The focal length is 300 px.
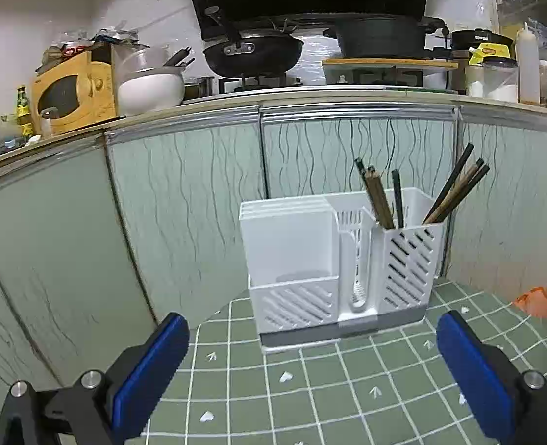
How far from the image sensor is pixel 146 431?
261mm

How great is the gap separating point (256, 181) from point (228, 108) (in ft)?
0.60

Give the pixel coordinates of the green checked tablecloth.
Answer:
(311, 423)

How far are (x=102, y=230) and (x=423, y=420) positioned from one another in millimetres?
828

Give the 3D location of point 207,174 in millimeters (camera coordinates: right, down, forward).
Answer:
(-162, -117, 719)

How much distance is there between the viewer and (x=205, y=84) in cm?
103.5

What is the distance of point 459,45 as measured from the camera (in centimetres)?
76.9

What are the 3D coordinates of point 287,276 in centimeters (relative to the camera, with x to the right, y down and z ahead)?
(1.6, 6.4, 35.3)

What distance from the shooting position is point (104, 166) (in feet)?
2.44

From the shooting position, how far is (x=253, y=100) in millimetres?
639

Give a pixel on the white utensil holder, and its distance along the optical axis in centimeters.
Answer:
(340, 272), 34.1 centimeters

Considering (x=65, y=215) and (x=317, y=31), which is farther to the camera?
(x=317, y=31)

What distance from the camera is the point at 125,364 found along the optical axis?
78mm

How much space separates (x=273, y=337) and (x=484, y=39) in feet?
3.50

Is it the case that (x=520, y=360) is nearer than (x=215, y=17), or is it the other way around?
(x=520, y=360)

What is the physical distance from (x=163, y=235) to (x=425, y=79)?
1098 mm

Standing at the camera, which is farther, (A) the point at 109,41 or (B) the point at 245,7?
(B) the point at 245,7

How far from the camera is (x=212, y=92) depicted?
1.06m

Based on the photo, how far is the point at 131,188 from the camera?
771mm

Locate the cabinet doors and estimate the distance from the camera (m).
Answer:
(184,213), 0.772 m
